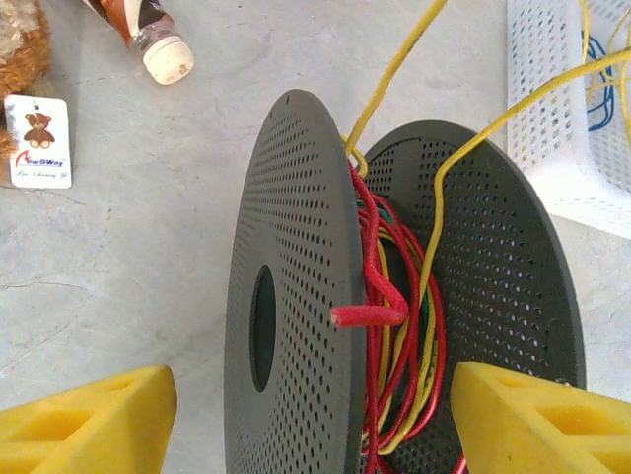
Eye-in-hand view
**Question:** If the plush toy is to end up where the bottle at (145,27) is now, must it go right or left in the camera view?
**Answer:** right

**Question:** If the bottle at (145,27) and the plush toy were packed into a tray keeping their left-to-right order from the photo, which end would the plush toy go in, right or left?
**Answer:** left

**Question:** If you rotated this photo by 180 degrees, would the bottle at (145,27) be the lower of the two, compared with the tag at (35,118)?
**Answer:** yes

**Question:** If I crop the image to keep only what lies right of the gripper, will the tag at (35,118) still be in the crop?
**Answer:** no

